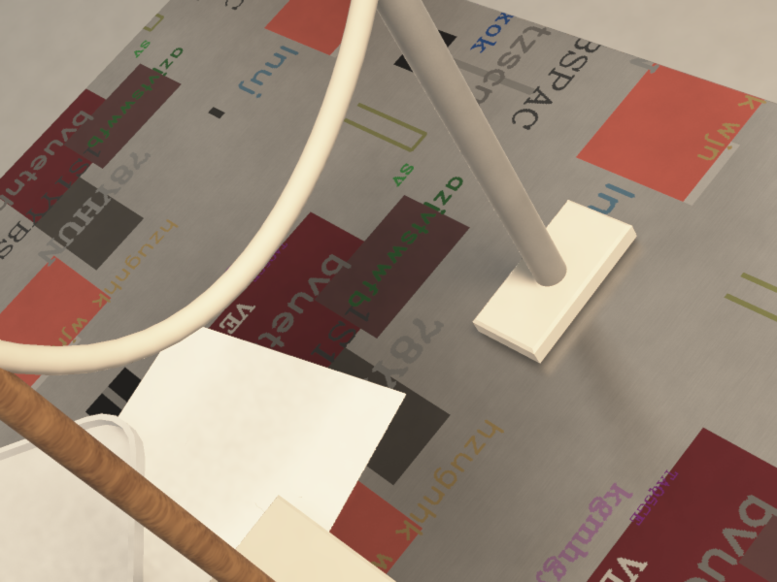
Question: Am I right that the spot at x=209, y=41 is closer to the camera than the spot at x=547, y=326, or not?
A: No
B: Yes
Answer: A

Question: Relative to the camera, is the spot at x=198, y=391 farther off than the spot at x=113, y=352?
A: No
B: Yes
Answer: B

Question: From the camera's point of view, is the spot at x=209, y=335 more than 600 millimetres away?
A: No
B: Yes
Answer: B

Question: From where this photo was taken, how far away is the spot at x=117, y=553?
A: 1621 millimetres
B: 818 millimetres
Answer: B

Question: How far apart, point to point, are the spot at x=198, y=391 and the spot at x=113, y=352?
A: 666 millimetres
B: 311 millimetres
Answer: B

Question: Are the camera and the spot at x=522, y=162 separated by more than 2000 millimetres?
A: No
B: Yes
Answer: A

